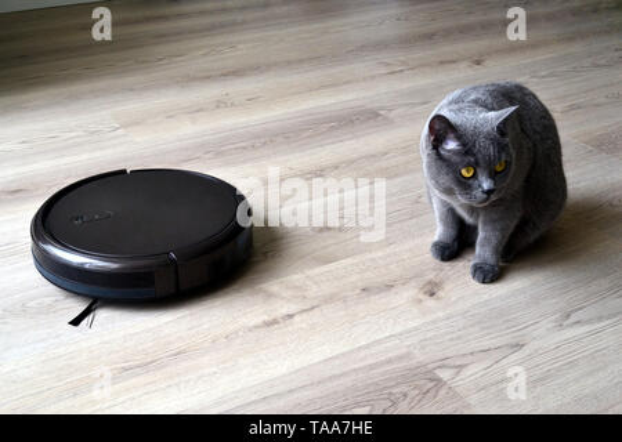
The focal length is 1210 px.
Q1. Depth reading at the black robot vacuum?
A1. Roughly 6.1 ft.

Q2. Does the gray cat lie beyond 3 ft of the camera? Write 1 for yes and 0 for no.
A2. 1

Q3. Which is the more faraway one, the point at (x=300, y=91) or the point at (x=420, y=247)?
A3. The more distant is the point at (x=300, y=91).

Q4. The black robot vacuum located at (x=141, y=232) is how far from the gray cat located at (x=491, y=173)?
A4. Best guess: 1.8 ft.

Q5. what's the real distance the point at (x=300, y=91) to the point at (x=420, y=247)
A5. Best guess: 2.5 ft.

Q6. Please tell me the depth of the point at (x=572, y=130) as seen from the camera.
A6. The point at (x=572, y=130) sits about 7.8 ft away.

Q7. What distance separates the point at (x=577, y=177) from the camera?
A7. The depth is 7.2 ft.

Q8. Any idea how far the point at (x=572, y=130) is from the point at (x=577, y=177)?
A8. Estimated: 0.7 ft.

